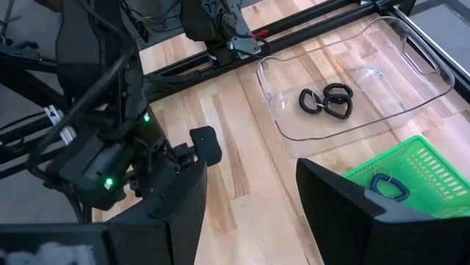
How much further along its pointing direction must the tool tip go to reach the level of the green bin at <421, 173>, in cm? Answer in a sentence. Counting only the direction the gripper points, the green bin at <421, 173> is ahead of the jaw tips by 23.0 centimeters.
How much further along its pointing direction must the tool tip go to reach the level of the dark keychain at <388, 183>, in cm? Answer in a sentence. Counting only the direction the gripper points, the dark keychain at <388, 183> is ahead of the jaw tips by 23.3 centimeters.
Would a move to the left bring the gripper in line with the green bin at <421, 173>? No.
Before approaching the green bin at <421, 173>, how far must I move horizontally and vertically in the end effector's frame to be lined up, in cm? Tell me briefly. It's 28.5 centimeters to the right and 13.6 centimeters down.
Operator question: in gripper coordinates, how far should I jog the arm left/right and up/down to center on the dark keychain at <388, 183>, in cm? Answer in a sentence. The gripper should go 23.8 centimeters to the right and 15.7 centimeters down.
